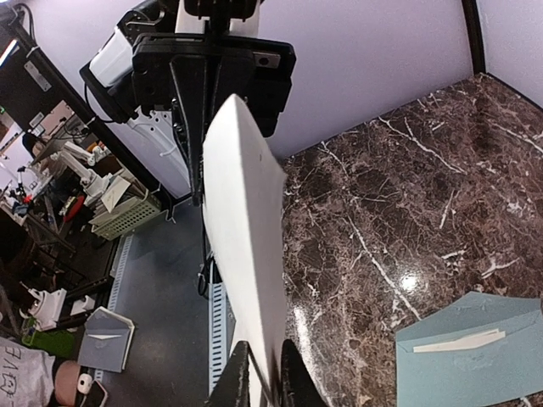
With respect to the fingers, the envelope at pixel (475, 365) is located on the right.
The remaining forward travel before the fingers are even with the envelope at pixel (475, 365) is 87 mm.
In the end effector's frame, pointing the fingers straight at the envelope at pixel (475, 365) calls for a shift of 269 mm to the right and 210 mm down.
